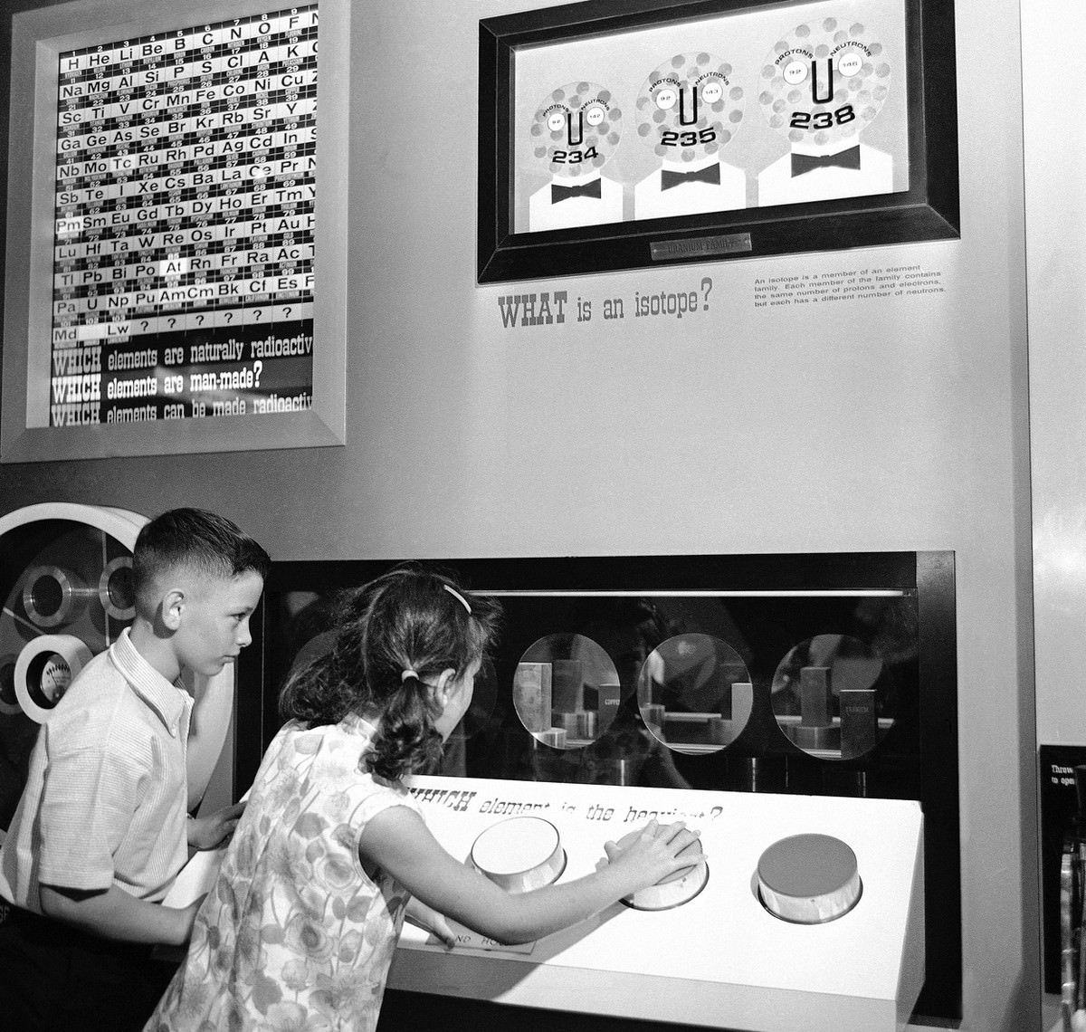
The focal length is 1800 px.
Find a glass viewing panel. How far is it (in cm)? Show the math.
Pixel: (693, 683)
Opposite edges: (259, 617), (954, 726)
Size in the image = √((954 − 259)² + (726 − 617)²) = 703 px
Real size ≈ 105.8 cm
Depth = focal length × real size / size in the image = 1800 × 105.8 / 703 = 270.9 cm
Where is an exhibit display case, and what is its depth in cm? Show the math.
Pixel: (708, 753)
Opposite edges: (241, 661), (957, 845)
Size in the image = √((957 − 241)² + (845 − 661)²) = 739 px
Real size ≈ 108.1 cm
Depth = focal length × real size / size in the image = 1800 × 108.1 / 739 = 263.3 cm
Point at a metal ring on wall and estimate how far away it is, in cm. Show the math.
Pixel: (48, 673)
Opposite edges: (23, 711), (71, 635)
Size in the image = √((71 − 23)² + (711 − 635)²) = 90 px
Real size ≈ 15.3 cm
Depth = focal length × real size / size in the image = 1800 × 15.3 / 90 = 306.0 cm
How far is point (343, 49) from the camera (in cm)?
297.4
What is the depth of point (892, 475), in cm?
262.1
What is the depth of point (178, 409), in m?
3.05
